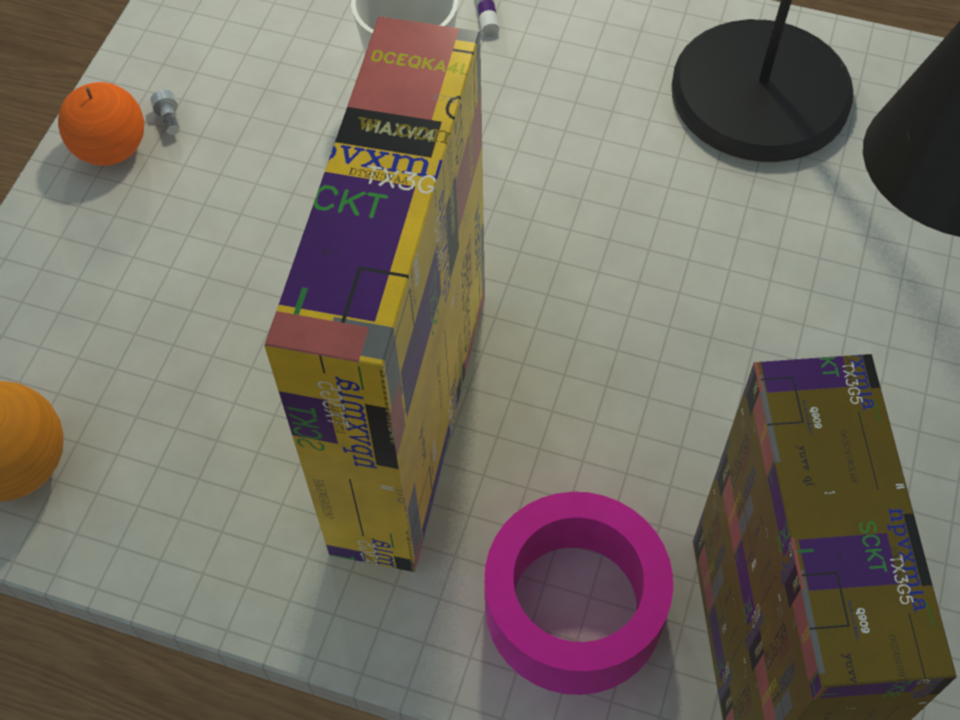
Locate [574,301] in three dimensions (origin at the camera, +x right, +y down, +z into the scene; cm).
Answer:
(6.6, -4.1, 89.9)

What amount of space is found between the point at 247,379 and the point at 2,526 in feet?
0.594

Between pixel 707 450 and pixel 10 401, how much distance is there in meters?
0.440

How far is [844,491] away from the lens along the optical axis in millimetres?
578

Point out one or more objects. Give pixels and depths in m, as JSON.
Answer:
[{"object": "bolt", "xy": [166, 109], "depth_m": 0.973}]

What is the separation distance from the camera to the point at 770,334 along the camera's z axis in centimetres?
88.3

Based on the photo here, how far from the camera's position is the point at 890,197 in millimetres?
593

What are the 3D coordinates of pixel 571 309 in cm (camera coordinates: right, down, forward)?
(6.4, -3.5, 89.5)

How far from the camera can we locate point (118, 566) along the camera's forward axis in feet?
2.639

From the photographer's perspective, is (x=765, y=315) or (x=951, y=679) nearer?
(x=951, y=679)

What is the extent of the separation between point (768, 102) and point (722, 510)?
0.384m

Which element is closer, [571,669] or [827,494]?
[827,494]

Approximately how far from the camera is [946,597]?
78.7 centimetres

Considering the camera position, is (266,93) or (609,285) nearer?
(609,285)

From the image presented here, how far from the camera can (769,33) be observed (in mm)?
999

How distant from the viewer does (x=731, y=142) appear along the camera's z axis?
94.8 cm

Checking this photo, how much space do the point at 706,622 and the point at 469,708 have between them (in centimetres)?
15.2

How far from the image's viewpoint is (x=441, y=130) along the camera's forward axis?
64.4 cm
